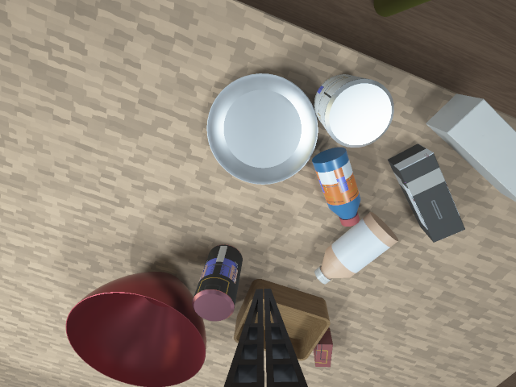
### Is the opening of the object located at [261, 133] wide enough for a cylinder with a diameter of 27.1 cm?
No.

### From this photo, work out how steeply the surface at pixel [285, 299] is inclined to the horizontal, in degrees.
90

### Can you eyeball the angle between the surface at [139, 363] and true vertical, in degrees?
21

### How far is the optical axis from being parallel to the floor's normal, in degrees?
26

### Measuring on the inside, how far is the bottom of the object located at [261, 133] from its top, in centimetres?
1.6

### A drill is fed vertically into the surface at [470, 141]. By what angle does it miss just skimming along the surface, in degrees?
90

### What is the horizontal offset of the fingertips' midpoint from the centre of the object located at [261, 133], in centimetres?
1.7

